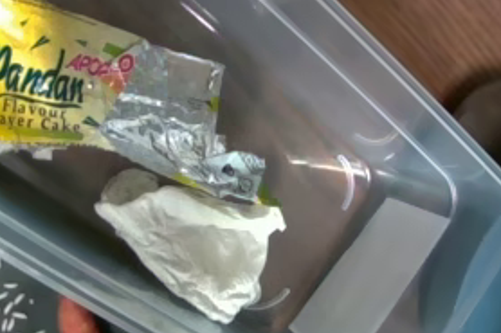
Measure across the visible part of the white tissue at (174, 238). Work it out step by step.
Actual size ≈ 8.0 cm
Edges: (98, 212), (263, 269)
Size in the image = √((263 − 98)² + (269 − 212)²) = 175 px
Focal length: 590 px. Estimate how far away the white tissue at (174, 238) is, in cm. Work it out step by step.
Depth = focal length × actual size ÷ size in the image = 590 × 8.0 ÷ 175 = 27.0 cm
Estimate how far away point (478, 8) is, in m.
0.343
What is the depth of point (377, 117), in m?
0.264
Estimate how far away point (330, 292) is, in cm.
31.8
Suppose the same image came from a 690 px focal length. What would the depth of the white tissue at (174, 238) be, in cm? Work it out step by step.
Depth = focal length × actual size ÷ size in the image = 690 × 8.0 ÷ 175 = 31.5 cm
